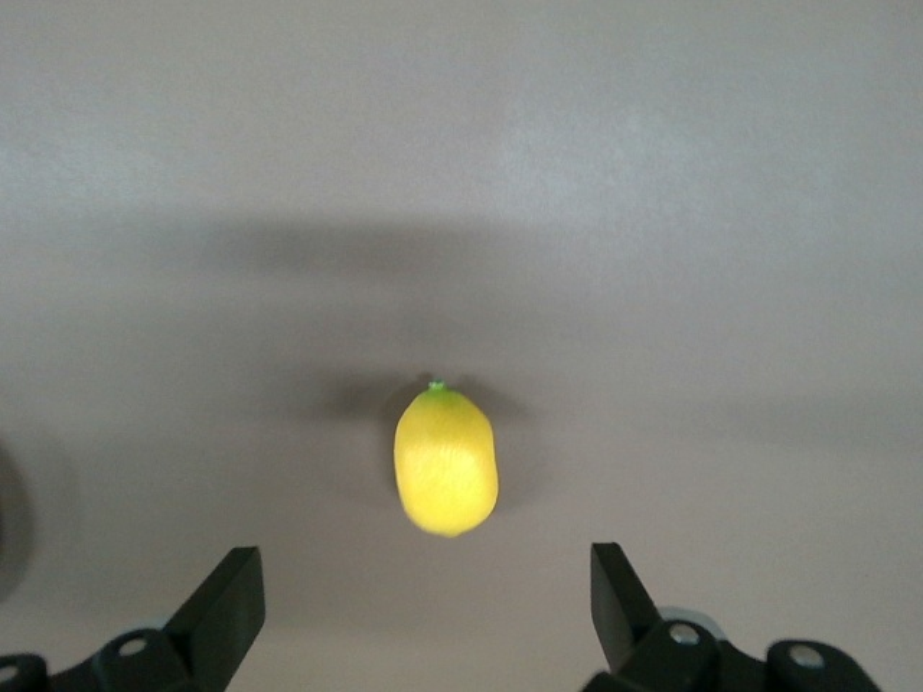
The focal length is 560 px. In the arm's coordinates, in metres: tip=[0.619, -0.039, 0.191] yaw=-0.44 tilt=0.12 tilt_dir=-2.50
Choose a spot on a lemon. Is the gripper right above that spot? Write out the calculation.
Lemon: at (443, 438)
Spot straight below the gripper: (461, 376)
Gap right in the image ≈ -0.008 m
Gap up in the image ≈ -0.019 m
Image right, in the arm's axes = (cos(yaw), sin(yaw)) = (cos(-0.44), sin(-0.44)) = (0.905, -0.426)
Image up, in the arm's axes = (-sin(yaw), cos(yaw)) = (0.426, 0.905)
Move = gap right × image right + gap up × image up = -0.008 × (0.905, -0.426) + (-0.019) × (0.426, 0.905) = (-0.015, -0.014) m
Target = tip + move = (0.619, -0.039) + (-0.015, -0.014) = (0.604, -0.053) m
Distance to move = √((-0.015)² + (-0.014)²) = 0.021 m
Lined up (within 0.02 m)? 0.021 ≥ 0.02, so no
